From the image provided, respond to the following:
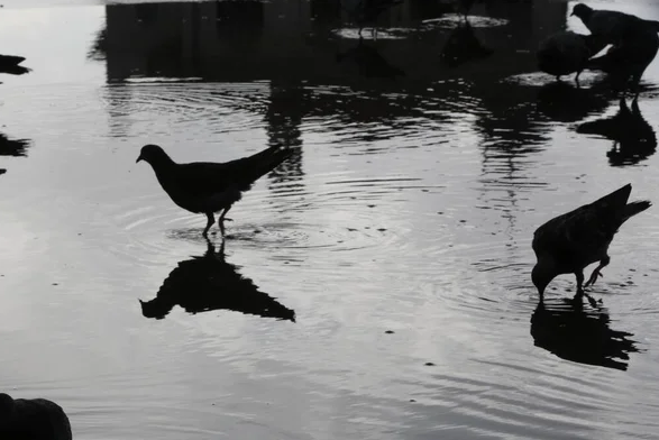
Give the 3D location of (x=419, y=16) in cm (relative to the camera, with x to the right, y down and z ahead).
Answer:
(161, -366, 2361)

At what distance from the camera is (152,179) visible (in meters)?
11.1

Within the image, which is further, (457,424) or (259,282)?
(259,282)

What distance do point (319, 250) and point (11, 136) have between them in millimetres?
5167

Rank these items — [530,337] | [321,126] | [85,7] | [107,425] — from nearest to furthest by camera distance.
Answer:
[107,425]
[530,337]
[321,126]
[85,7]

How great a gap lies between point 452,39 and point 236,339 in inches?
540

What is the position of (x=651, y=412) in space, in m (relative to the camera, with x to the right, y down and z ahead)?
(1.50, 0.89, 6.11)

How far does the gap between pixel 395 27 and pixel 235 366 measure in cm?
1612

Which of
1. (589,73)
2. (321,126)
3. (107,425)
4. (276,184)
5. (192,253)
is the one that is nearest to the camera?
(107,425)

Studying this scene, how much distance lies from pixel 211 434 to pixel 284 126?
25.3 ft

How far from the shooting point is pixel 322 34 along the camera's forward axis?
68.8 feet

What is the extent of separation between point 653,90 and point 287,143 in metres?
5.60

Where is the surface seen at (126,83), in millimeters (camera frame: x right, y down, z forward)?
(-2485, -1668, 16089)

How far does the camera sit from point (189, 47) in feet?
62.8

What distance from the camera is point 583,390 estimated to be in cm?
643

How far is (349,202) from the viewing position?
401 inches

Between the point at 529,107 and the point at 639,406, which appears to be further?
the point at 529,107

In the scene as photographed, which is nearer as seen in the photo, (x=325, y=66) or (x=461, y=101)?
(x=461, y=101)

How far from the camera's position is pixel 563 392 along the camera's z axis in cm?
639

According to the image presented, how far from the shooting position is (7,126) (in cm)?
1350

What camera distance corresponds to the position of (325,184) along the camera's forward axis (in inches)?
424

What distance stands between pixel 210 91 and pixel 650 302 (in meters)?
8.52

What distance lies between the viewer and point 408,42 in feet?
66.0
